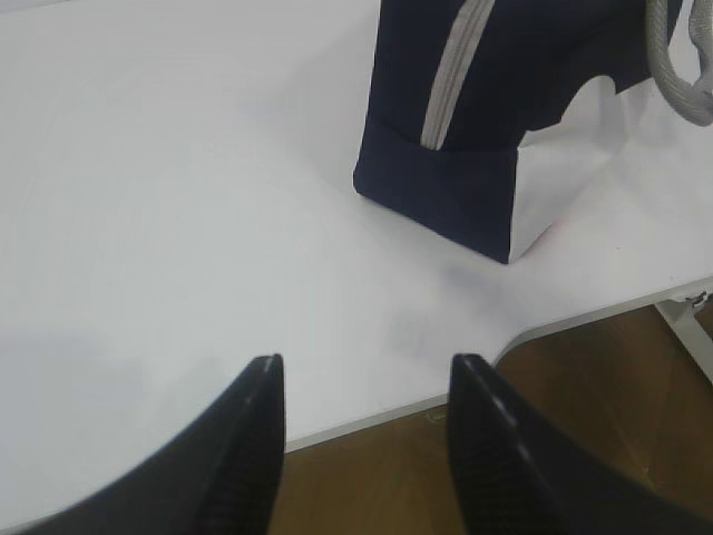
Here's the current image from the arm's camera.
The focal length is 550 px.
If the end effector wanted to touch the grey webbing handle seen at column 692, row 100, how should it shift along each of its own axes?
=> right: 18.8 cm, up: 3.8 cm, forward: 22.6 cm
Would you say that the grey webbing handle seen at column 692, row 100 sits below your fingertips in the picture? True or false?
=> false
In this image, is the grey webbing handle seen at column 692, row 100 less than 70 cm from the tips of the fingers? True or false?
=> true
